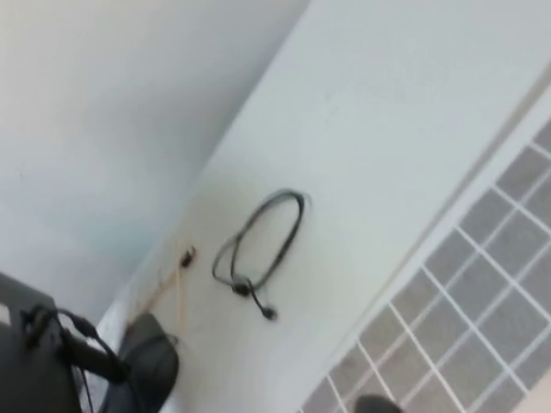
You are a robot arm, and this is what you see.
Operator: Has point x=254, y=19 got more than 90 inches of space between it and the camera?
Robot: no
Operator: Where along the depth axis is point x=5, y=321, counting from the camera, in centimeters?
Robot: 89.8 centimeters
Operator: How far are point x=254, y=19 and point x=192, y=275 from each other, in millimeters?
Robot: 441 millimeters
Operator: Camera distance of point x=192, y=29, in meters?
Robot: 1.164 meters
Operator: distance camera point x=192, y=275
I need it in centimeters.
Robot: 100.3 centimeters
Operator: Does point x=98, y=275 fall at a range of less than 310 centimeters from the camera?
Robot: yes
